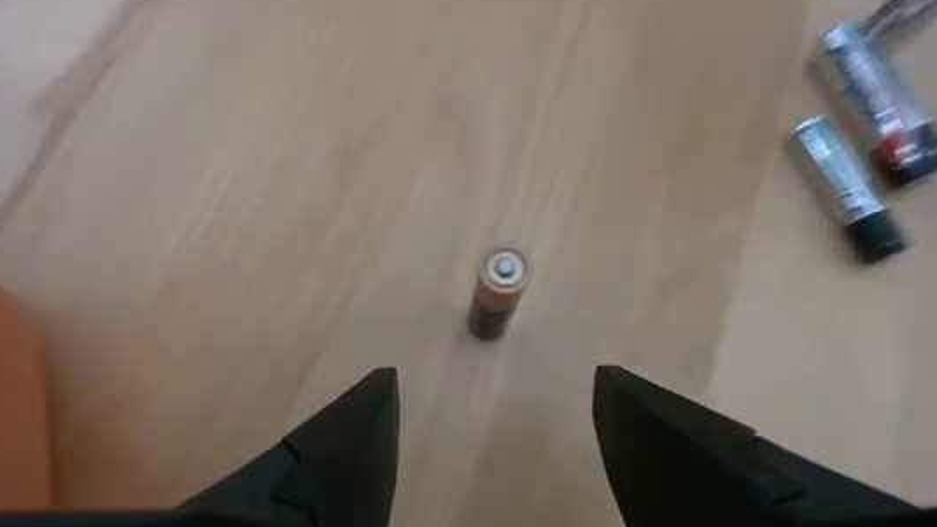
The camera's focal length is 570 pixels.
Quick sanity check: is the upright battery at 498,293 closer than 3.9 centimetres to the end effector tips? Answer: yes
